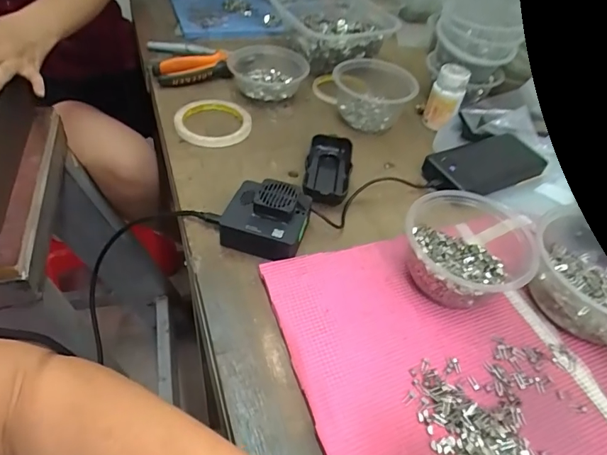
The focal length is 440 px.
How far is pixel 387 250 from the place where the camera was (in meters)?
0.444

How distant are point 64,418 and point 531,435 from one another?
32.3 cm

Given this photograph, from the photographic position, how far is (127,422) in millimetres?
256

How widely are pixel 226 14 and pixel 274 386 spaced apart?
679 mm

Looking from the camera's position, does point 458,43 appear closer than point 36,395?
No

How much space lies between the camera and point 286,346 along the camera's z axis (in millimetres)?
367

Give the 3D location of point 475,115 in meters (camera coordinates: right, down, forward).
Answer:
(0.250, -0.163, 0.635)

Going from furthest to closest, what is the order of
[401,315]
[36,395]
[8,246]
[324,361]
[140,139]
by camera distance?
[140,139] → [8,246] → [401,315] → [324,361] → [36,395]

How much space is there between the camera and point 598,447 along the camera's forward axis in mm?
331

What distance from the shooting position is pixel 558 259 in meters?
0.434

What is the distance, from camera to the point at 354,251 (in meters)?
0.439

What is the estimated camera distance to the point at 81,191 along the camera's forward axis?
697 millimetres

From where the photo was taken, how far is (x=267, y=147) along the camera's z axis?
554 millimetres

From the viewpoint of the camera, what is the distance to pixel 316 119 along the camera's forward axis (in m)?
0.602

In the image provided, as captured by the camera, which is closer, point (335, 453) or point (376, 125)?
point (335, 453)

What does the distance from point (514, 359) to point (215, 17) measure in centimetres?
69.7

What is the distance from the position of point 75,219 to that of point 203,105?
347 millimetres

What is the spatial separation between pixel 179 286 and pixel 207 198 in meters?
0.720

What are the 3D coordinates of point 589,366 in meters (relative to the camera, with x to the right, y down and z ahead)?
(0.247, 0.120, 0.378)

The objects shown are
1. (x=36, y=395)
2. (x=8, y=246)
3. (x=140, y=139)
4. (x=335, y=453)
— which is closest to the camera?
(x=36, y=395)

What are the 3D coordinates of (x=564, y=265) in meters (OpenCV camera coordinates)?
(0.256, 0.037, 0.428)

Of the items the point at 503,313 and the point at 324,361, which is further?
the point at 503,313

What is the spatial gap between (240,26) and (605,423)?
29.04 inches
